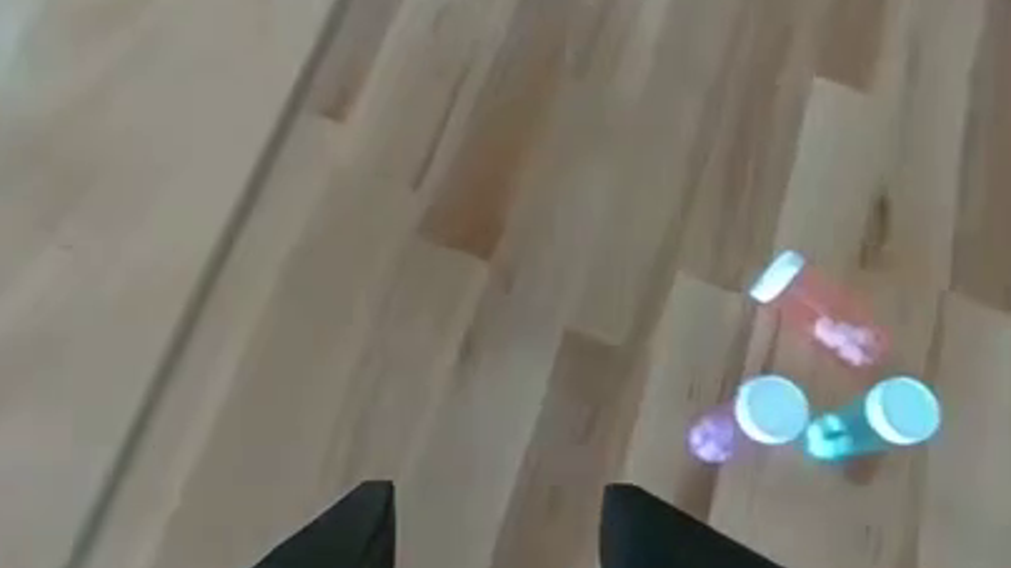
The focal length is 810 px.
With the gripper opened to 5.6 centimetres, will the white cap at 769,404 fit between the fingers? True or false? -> true
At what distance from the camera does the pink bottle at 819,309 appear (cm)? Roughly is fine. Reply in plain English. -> The range from the camera to the pink bottle at 819,309 is 40 centimetres.
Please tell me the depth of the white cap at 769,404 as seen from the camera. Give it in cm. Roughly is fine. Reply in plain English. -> The white cap at 769,404 has a depth from the camera of 32 centimetres.
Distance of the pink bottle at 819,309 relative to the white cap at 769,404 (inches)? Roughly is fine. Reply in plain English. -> The direct distance between the white cap at 769,404 and the pink bottle at 819,309 works out to 4 inches.
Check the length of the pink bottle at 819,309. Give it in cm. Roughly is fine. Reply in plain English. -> The maximum extent of the pink bottle at 819,309 is roughly 7 centimetres.
